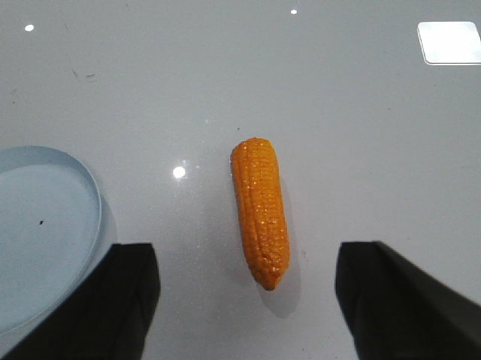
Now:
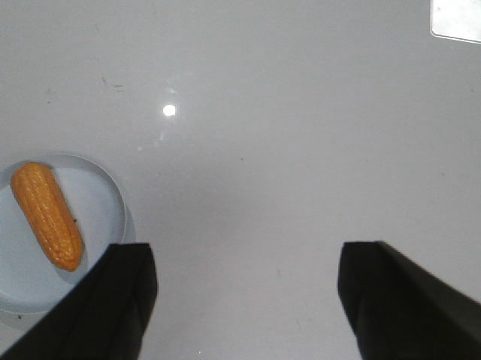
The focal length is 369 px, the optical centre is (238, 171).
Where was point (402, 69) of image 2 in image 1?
[409, 14]
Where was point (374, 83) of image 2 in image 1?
[380, 32]
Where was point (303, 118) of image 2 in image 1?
[304, 78]
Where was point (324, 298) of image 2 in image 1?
hidden
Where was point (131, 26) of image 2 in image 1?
[103, 20]
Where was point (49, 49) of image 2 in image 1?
[16, 53]
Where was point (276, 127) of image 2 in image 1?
[275, 90]
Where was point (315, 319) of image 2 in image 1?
hidden
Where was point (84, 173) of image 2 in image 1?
[53, 169]
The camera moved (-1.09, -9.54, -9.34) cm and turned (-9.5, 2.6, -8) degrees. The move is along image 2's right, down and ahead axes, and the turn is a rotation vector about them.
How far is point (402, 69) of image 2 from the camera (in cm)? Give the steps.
Match in image 1: (409, 14)
Lens distortion: small
With the camera's turn undone = (409, 14) rotated by (9.5, -2.6, 8) degrees = (428, -33)
Disparity in y = -33 - 69 = -102 px
Pixels from centre = -33 - 171 = -204 px
Depth = (focal length · move down - pixels from centre · move ahead) / disparity = (369 · (-9.54) - (-204) · (-9.34)) / (-102) = (-3520.26 - 1905.36) / (-102) = -5425.62 / (-102) = 53.2 cm
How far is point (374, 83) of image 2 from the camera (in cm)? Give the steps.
Match in image 1: (380, 32)
Lens distortion: small
With the camera's turn undone = (380, 32) rotated by (9.5, -2.6, 8) degrees = (394, -18)
Disparity in y = -18 - 83 = -101 px
Pixels from centre = -18 - 171 = -189 px
Depth = (focal length · move down - pixels from centre · move ahead) / disparity = (369 · (-9.54) - (-189) · (-9.34)) / (-101) = (-3520.26 - 1765.26) / (-101) = -5285.52 / (-101) = 52.3 cm
